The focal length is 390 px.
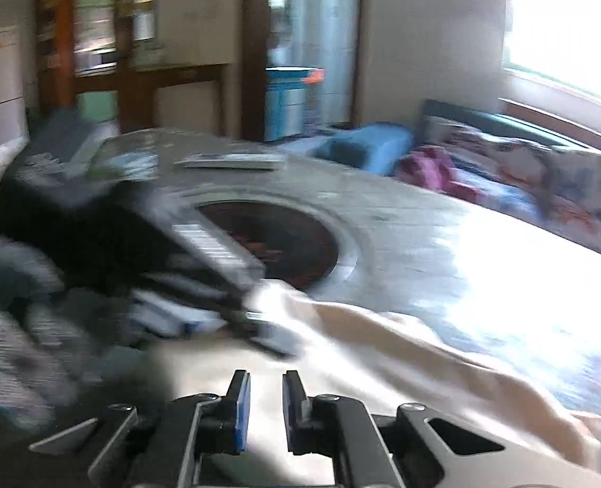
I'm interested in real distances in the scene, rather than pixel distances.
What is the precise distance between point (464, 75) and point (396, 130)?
1.707 feet

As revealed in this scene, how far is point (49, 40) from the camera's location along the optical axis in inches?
126.68

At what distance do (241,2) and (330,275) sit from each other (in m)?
2.38

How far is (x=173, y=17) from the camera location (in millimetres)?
2382

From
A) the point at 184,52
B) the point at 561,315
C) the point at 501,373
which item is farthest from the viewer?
the point at 184,52

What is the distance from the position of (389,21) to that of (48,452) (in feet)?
7.13

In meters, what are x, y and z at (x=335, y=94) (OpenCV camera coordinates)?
(0.394, -1.615, 3.987)

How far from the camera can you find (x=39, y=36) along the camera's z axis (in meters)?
3.21

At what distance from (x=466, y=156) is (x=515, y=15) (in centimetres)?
134.5

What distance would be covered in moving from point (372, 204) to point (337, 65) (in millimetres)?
3863

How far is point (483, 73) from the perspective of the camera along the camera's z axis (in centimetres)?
166.7

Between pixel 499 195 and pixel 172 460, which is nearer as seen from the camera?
pixel 172 460

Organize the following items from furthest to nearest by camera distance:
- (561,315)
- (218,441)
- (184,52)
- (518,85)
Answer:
1. (184,52)
2. (518,85)
3. (561,315)
4. (218,441)

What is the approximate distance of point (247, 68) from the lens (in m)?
2.36

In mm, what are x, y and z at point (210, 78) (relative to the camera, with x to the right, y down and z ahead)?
(-560, -1098, 2356)

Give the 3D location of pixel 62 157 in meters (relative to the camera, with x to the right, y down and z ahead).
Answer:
(-0.121, -0.048, 0.172)

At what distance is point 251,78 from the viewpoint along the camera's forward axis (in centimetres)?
241.9

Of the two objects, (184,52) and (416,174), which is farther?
(184,52)

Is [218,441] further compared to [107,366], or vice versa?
[107,366]

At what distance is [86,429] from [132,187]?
12.3 centimetres

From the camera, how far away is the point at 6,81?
286.0 centimetres

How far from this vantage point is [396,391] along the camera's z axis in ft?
0.75

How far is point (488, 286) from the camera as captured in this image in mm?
370
